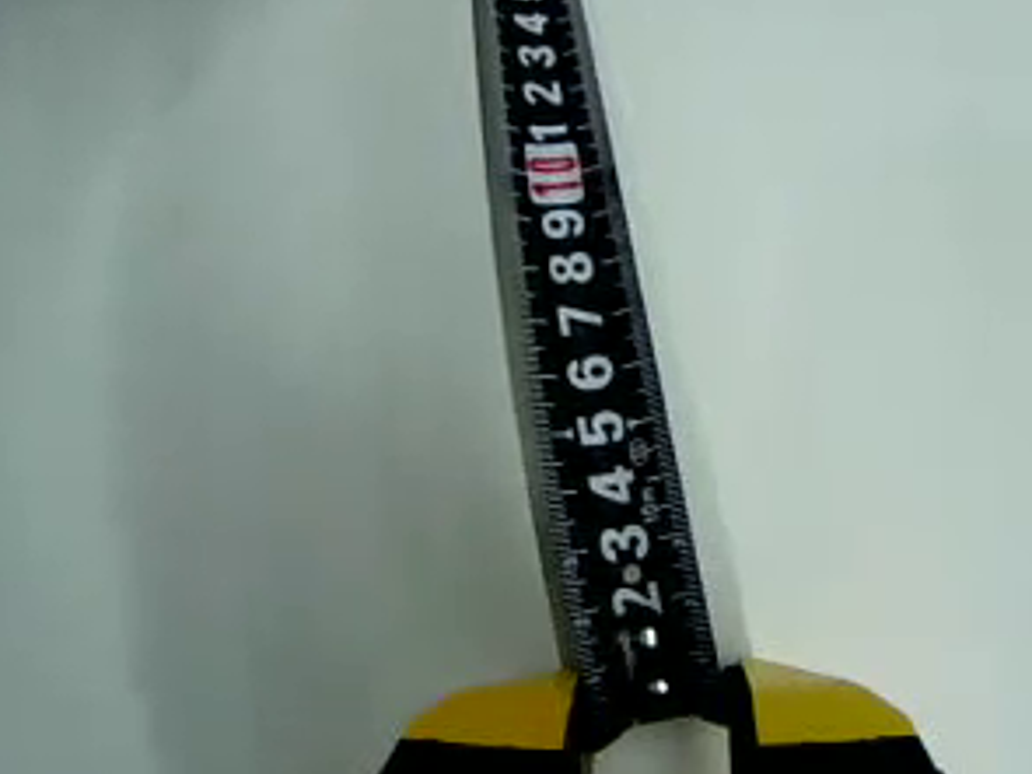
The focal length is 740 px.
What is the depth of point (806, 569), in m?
0.133
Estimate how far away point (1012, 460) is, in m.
0.138
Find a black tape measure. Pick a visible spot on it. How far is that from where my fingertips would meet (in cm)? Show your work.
Where the fingertips would meet: pixel (653, 660), depth ≈ 12.5 cm
Black tape measure: pixel (585, 372), depth ≈ 12.5 cm
Ahead = object depth - fingertip depth = 12.5 - 12.5 = 0.0 cm
Right of the fingertips ≈ -1.2 cm
Down from the fingertips ≈ -5.3 cm
Distance = sqrt(ahead^2 + right^2 + down^2) = sqrt(0.0^2 + (-1.2)^2 + (-5.3)^2) = 5.4 cm
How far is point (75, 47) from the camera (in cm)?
17.2
